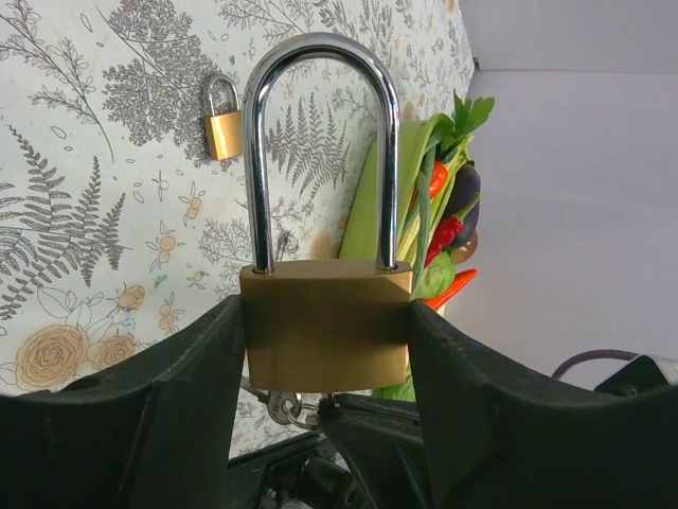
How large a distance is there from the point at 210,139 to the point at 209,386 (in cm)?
23.8

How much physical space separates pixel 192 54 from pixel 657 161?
781mm

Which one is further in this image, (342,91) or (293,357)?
(342,91)

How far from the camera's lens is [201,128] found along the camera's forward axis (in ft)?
0.971

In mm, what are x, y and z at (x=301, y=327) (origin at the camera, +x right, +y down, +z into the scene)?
(-10, 23, 138)

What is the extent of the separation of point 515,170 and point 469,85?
21.7 centimetres

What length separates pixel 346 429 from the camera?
6.68 inches

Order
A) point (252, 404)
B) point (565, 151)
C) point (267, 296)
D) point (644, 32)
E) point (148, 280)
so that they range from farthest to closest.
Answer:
1. point (565, 151)
2. point (644, 32)
3. point (252, 404)
4. point (148, 280)
5. point (267, 296)

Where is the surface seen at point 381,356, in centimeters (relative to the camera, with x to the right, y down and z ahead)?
(1.8, 3.4, 14.5)

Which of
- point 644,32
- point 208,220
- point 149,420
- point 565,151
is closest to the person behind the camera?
point 149,420

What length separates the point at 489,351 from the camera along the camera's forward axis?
96 mm

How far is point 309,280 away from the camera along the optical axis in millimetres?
132

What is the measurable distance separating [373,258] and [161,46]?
30.2 centimetres

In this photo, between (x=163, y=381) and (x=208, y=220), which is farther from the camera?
(x=208, y=220)

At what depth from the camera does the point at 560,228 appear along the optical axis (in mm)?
748

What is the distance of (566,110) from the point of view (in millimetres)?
781

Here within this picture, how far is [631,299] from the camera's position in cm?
68.2

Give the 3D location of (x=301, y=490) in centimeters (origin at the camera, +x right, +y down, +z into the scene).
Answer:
(-3.9, 30.7, 54.6)

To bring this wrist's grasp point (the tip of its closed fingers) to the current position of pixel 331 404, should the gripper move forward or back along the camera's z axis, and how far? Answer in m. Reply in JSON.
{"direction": "forward", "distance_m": 0.022}

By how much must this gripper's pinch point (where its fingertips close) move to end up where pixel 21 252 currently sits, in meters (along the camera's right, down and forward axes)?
(-0.161, -0.021, 0.066)

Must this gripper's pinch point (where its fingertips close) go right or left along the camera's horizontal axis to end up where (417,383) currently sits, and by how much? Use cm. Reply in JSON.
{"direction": "right", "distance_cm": 2.7}

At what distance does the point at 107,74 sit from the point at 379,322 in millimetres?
211

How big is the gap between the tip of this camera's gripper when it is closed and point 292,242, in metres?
0.284

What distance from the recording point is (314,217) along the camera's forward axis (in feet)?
1.484

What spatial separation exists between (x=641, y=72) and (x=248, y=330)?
0.910m

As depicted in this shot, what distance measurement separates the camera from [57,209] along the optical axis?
0.742 feet

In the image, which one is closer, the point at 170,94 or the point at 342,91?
the point at 170,94
